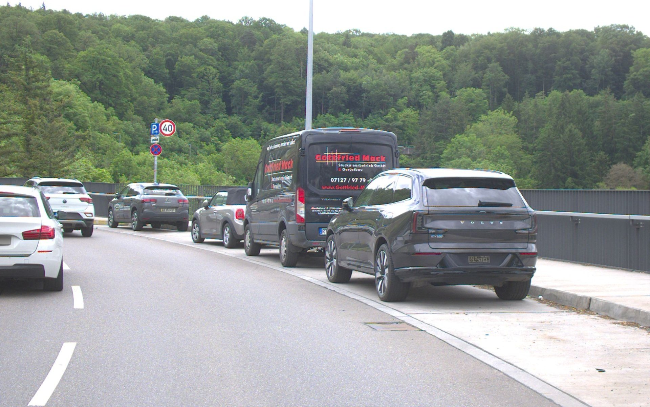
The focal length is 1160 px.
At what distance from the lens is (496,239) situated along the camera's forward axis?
562 inches

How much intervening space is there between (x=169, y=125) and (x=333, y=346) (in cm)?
3023

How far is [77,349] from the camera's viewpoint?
10663mm

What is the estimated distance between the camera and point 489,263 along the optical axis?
14.3 meters

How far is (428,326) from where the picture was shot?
41.8 ft

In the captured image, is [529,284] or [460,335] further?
[529,284]

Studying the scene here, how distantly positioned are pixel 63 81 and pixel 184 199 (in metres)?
35.6

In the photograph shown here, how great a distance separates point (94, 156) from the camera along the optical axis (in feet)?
201

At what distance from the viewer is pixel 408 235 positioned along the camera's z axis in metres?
14.7

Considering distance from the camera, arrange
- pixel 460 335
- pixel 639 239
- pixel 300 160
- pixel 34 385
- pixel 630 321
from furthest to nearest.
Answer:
pixel 300 160, pixel 639 239, pixel 630 321, pixel 460 335, pixel 34 385

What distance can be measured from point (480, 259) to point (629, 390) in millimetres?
5534

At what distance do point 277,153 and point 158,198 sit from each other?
13.6m

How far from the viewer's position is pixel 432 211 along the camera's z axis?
47.0 ft

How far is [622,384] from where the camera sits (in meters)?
9.09

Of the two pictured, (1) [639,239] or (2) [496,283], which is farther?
(1) [639,239]

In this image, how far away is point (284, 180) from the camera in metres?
22.1

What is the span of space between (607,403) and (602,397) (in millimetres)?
327

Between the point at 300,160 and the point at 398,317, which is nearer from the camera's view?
the point at 398,317

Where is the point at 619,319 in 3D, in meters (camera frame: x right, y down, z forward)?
(3.43, 1.37, 13.41)

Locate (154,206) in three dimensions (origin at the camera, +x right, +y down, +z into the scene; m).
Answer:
(-5.15, 0.21, 35.47)

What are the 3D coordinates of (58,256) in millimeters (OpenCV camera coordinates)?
(-3342, 713, 14682)

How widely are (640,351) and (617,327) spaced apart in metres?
1.71

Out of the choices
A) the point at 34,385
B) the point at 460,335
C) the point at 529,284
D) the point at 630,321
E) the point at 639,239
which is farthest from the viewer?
the point at 639,239
